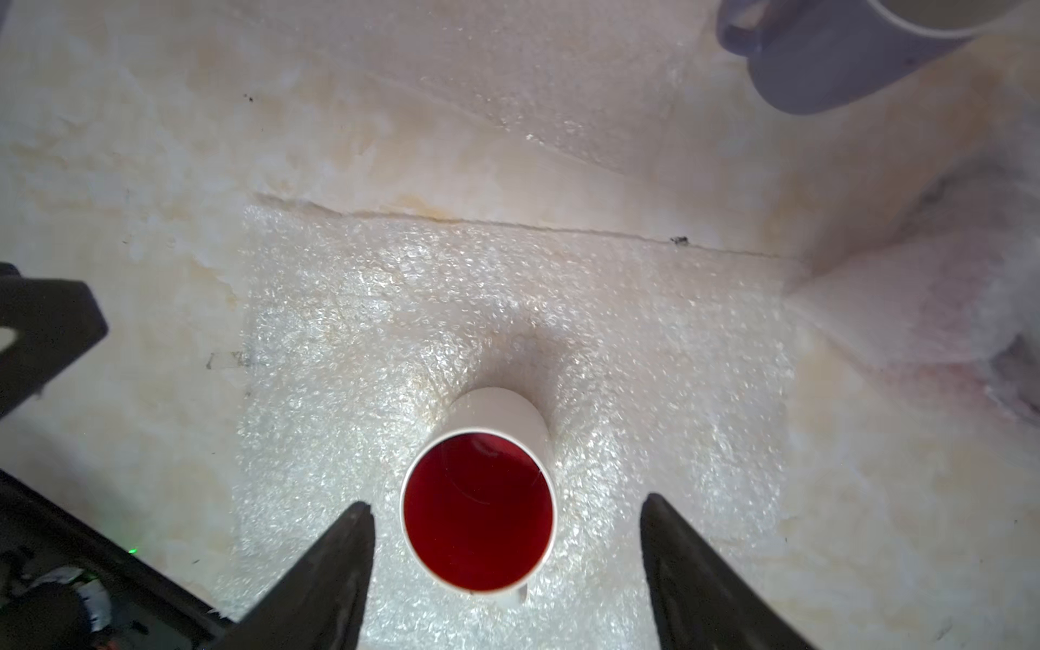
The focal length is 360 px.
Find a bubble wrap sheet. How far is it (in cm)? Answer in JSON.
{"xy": [641, 337], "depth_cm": 25.5}
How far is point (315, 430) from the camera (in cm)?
27.6
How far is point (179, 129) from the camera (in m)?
0.276
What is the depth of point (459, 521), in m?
0.234
